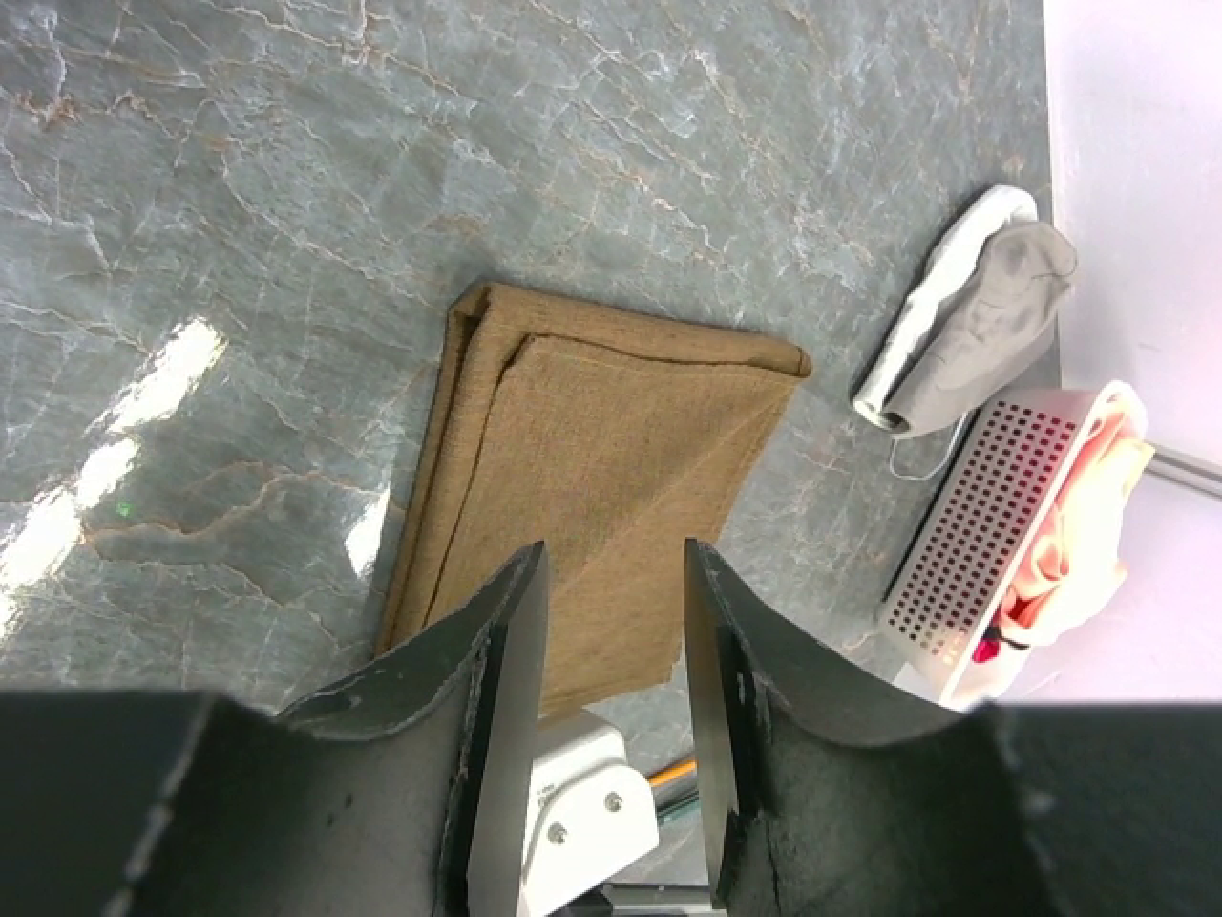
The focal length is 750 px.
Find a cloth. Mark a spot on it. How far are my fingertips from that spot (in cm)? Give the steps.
Where the fingertips would meet: pixel (613, 555), depth ≈ 14.9 cm
Cloth: pixel (1003, 205), depth ≈ 55.2 cm
Ahead = object depth − fingertip depth = 55.2 − 14.9 = 40.3 cm
Right of the fingertips ≈ 28.6 cm
Down from the fingertips ≈ -20.9 cm
Straight-line distance = √(ahead² + right² + down²) = √(40.3² + 28.6² + (-20.9)²) = 53.7 cm
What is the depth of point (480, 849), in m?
0.08
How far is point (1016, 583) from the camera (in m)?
0.68
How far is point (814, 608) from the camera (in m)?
0.67
